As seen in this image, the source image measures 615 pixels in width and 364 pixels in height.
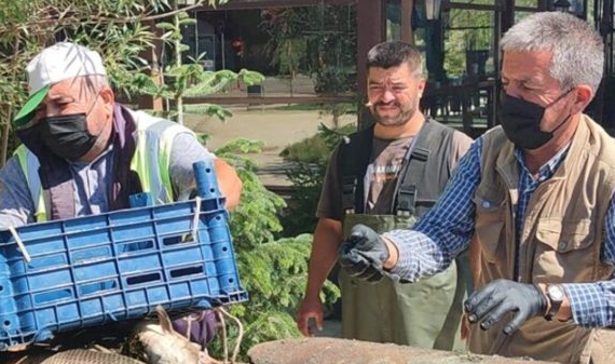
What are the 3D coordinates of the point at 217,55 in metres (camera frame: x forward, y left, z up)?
(10.13, 0.77, 1.08)

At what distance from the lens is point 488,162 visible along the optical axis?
11.6 ft

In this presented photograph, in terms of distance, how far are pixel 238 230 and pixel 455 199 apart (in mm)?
2792

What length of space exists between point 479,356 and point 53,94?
5.56 feet

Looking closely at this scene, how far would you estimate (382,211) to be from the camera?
4.53 meters

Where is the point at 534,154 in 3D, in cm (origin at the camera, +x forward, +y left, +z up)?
(336, -63, 7)

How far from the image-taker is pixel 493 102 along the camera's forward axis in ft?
43.2

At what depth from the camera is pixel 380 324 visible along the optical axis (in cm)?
459

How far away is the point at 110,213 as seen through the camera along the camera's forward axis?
3299 millimetres

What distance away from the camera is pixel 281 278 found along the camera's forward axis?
253 inches

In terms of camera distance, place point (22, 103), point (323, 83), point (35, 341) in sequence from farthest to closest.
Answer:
point (323, 83), point (22, 103), point (35, 341)

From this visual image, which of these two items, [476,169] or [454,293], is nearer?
[476,169]

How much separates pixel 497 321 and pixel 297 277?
361 centimetres

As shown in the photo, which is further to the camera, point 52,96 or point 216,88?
point 216,88

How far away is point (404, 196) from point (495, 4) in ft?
30.2

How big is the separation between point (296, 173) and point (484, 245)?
6.09 metres

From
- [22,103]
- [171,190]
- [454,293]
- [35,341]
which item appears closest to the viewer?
[35,341]

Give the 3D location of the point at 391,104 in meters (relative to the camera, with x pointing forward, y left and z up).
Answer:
(4.55, -0.32, 0.30)

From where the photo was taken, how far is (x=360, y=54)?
964 cm

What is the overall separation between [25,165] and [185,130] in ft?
1.76

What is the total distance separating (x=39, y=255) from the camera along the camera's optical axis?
319 cm

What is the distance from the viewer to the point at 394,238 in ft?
11.6

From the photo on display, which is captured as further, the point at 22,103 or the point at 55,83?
the point at 22,103
